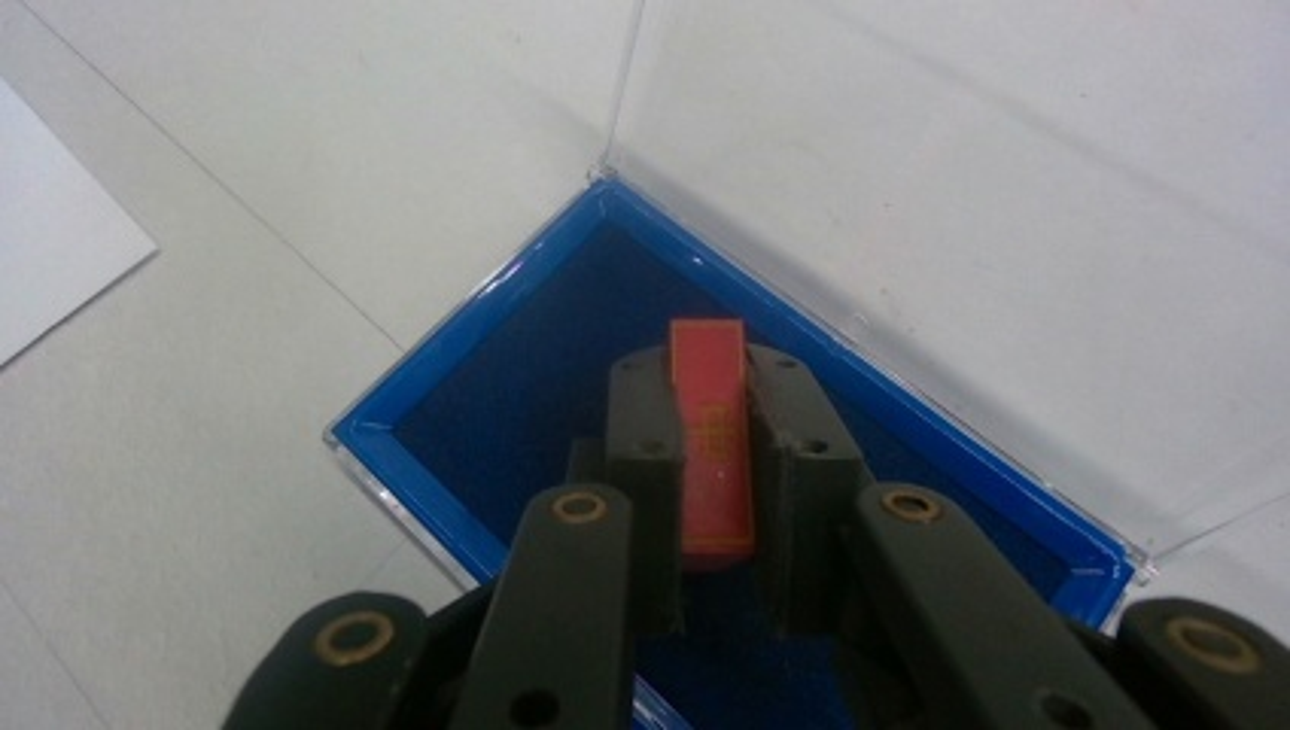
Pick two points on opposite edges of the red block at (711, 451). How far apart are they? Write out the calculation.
Real size ≈ 3.6 cm
Endpoints: (707, 319), (716, 562)
Size in the image = √((716 - 707)² + (562 - 319)²) = 243 px
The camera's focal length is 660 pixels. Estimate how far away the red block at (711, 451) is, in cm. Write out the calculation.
Distance from the camera = focal length · real size / size in the image = 660 · 3.6 / 243 = 9.8 cm
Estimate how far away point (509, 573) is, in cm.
6.0
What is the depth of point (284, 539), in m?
0.141
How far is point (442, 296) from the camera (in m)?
0.162
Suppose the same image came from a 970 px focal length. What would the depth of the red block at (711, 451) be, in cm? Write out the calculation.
Distance from the camera = focal length · real size / size in the image = 970 · 3.6 / 243 = 14.4 cm
